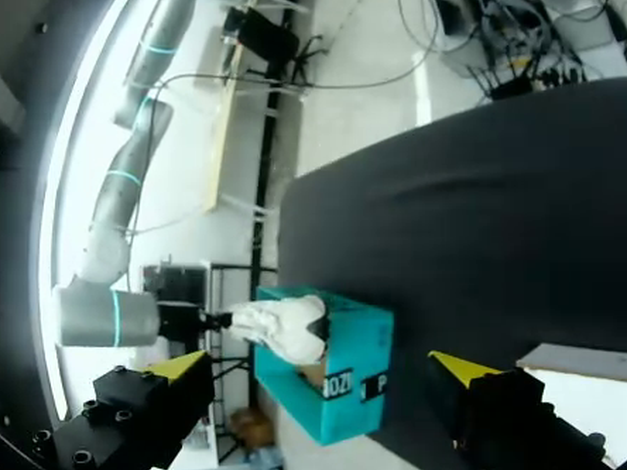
In this photo, of the shoe near x=290, y=328 and the teal box near x=346, y=412, the more distant one is the teal box.
A grasp on the shoe near x=290, y=328 requires a jaw opening of about 3.5 inches.
